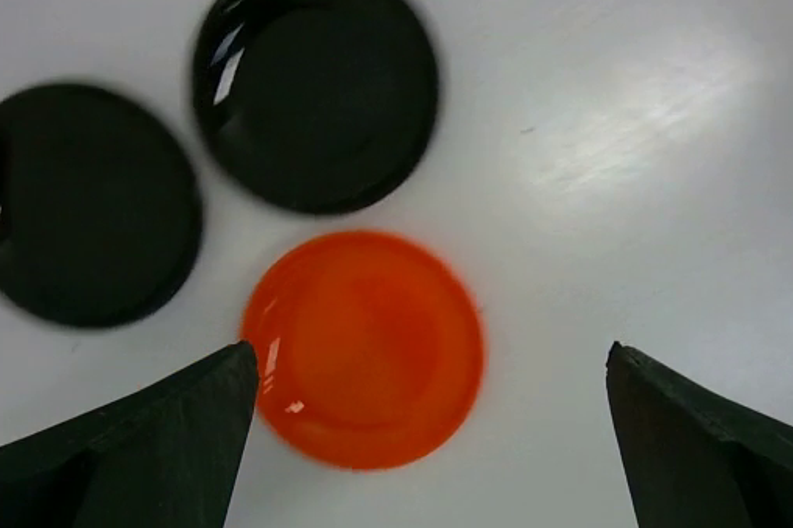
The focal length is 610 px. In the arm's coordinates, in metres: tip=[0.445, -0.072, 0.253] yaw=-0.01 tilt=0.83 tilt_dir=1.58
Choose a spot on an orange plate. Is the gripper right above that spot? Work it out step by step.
Orange plate: pixel (363, 329)
Spot straight below the gripper: (451, 296)
Gap right in the image: about -0.055 m
Gap up in the image: about -0.021 m
Image right, in the arm's axes = (cos(yaw), sin(yaw)) = (cos(-0.01), sin(-0.01)) = (1.000, -0.010)
Image up, in the arm's axes = (-sin(yaw), cos(yaw)) = (0.010, 1.000)
Move = gap right * image right + gap up * image up = -0.055 * (1.000, -0.010) + (-0.021) * (0.010, 1.000) = (-0.055, -0.020) m
Target = tip + move = (0.445, -0.072) + (-0.055, -0.020) = (0.390, -0.092) m
Length of the move = sqrt((-0.055)^2 + (-0.020)^2) = 0.059 m
Lined up (within 0.02 m)? 0.059 >= 0.02, so no
